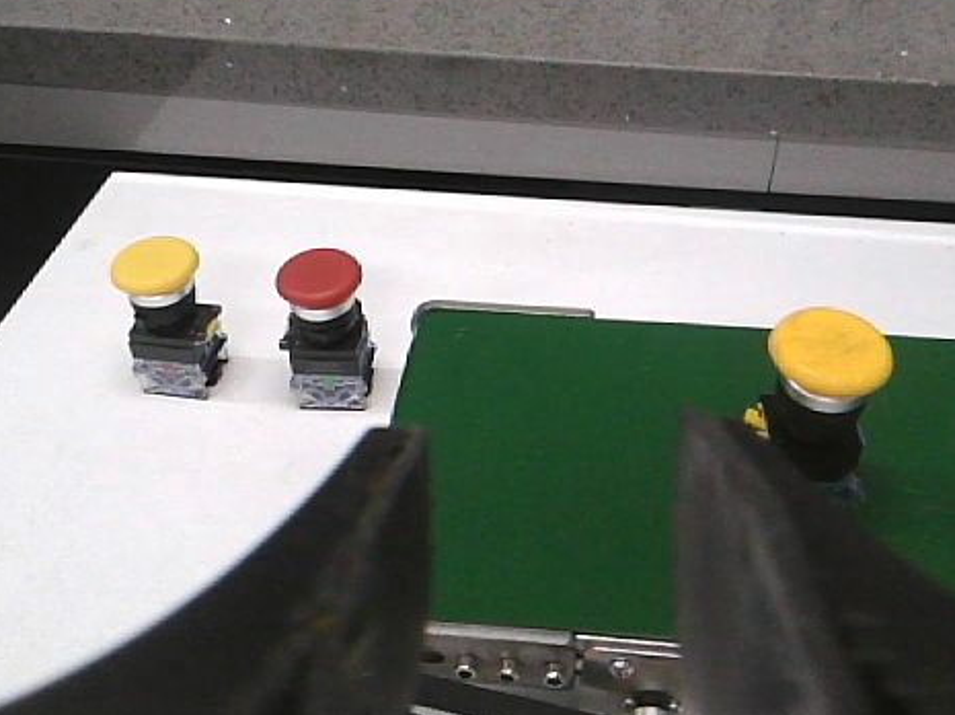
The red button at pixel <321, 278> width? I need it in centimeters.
Something like 4 cm.
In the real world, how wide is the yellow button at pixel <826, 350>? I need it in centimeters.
4 cm
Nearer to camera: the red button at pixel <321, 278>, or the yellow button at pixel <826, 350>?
The yellow button is closer.
